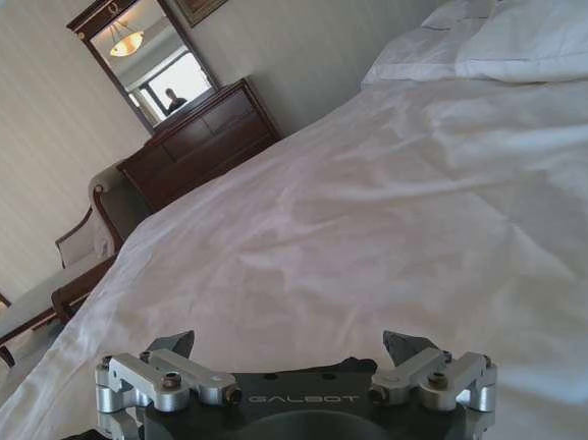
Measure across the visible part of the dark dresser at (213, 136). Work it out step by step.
True size ≈ 113.8 cm
Opposite edges: (134, 184), (262, 107)
Apparent size = √((262 − 134)² + (184 − 107)²) = 149 px
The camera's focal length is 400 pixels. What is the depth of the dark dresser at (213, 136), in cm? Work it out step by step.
Distance from the camera = focal length × true size ÷ apparent size = 400 × 113.8 ÷ 149 = 305.5 cm
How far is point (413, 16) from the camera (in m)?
2.97
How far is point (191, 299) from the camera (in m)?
0.66
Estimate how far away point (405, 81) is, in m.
1.08
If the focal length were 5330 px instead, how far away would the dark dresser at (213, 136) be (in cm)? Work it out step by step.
Distance from the camera = focal length × true size ÷ apparent size = 5330 × 113.8 ÷ 149 = 4070.8 cm
